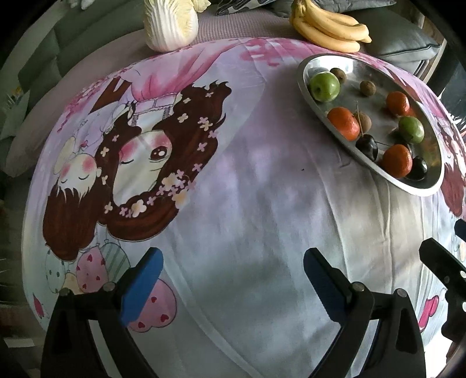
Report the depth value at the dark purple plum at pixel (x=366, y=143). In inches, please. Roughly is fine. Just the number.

5

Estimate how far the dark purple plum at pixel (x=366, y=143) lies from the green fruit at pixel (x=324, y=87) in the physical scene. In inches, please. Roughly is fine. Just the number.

3

